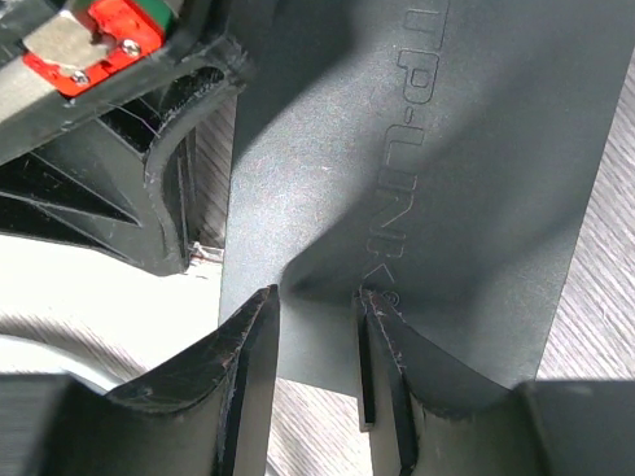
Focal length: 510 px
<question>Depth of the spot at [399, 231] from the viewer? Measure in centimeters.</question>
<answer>14.4 centimeters</answer>
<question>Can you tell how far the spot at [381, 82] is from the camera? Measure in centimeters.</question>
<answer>13.4 centimeters</answer>
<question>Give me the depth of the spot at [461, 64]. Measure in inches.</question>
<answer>5.0 inches</answer>
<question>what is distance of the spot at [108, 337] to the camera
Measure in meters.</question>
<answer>0.214 meters</answer>
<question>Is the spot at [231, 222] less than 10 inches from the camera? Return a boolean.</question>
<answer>true</answer>
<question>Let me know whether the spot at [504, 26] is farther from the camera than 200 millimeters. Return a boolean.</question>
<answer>false</answer>
